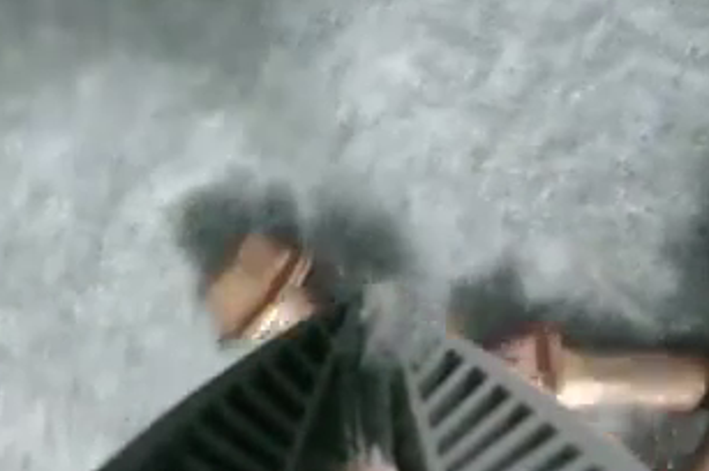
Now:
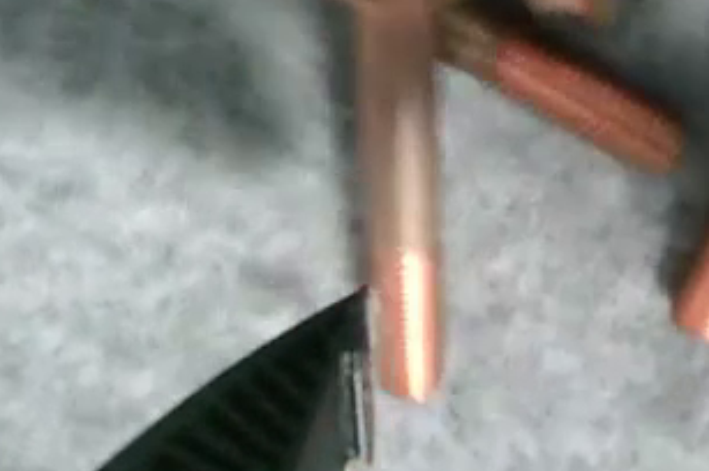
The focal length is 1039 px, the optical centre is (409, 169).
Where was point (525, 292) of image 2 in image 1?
out of view
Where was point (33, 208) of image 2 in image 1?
out of view
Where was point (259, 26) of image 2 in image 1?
hidden
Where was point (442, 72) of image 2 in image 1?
hidden
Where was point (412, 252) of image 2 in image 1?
out of view
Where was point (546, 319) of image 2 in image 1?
out of view
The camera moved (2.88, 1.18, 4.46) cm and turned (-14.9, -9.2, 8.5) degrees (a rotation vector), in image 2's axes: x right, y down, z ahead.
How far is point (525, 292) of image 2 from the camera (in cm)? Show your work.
Match in image 1: out of view, so can't triangulate
Depth ~ 14.5 cm
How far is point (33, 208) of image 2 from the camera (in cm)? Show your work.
Match in image 1: out of view, so can't triangulate
Depth ~ 14.0 cm
